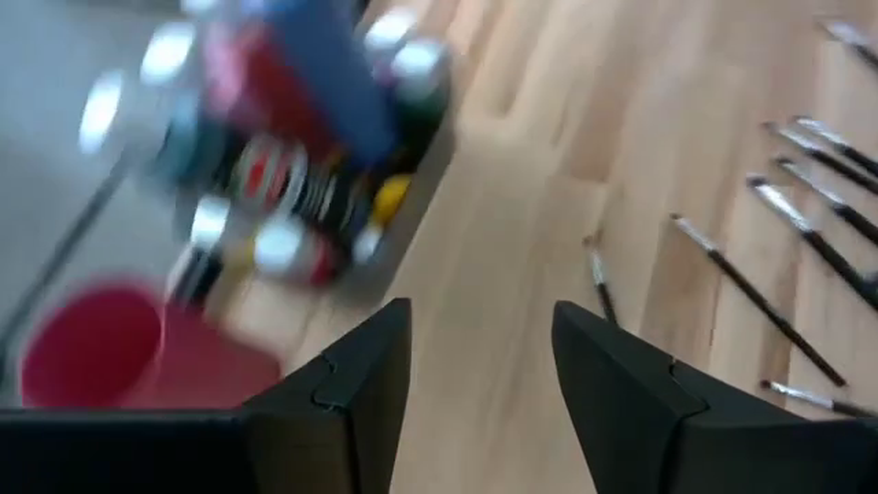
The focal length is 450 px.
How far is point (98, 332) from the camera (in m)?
0.235
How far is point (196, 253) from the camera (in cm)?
36.2
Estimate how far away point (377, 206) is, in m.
0.326
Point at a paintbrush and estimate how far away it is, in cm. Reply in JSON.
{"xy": [785, 327], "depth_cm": 27.8}
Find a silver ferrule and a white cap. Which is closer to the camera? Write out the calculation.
Silver ferrule: pixel (785, 390), depth ≈ 26.6 cm
White cap: pixel (126, 114), depth ≈ 18.4 cm
Comparison: 18.4 < 26.6
Answer: white cap
